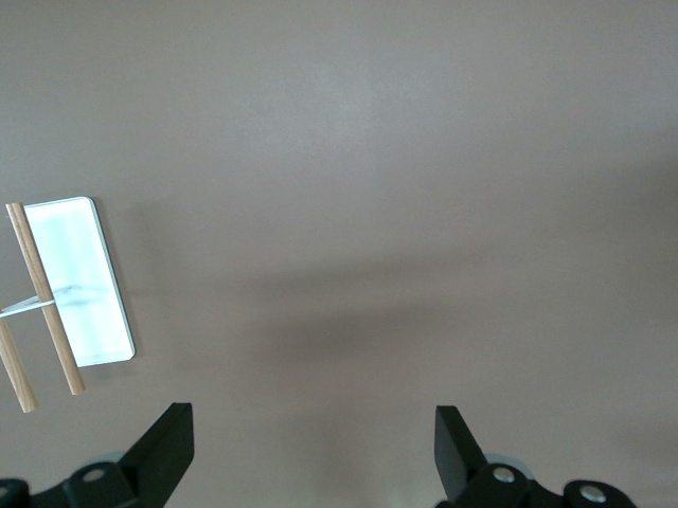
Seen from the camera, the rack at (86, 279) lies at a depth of 56 cm.
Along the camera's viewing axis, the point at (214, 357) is 59 cm out.
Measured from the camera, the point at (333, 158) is 53 cm away.
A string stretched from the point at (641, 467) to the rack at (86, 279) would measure 85 cm.
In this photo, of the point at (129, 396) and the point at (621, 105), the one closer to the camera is the point at (621, 105).
